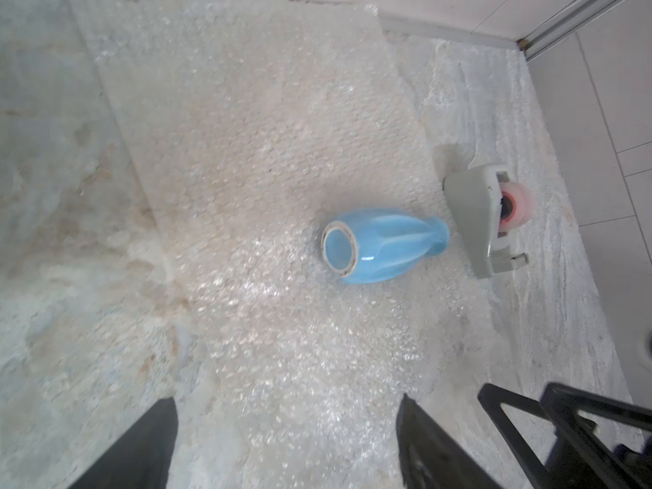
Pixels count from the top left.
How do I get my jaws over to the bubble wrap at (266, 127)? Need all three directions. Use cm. left 2.1 centimetres; up 5.3 centimetres; forward 20.1 centimetres
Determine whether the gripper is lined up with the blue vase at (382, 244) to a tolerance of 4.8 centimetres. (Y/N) N
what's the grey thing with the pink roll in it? A tape dispenser
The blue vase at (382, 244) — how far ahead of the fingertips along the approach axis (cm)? 13.9 centimetres
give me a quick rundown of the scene A glossy item lies on its side on a clear, textured sheet spread over a marbled grey surface, with a desk item just beyond its narrow end. Dark gripper fingers show at the bottom edge and a black frame-like object sits at the lower right. Pale tiles are visible along the right side.
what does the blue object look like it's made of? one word Ceramic
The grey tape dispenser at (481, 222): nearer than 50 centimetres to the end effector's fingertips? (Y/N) Y
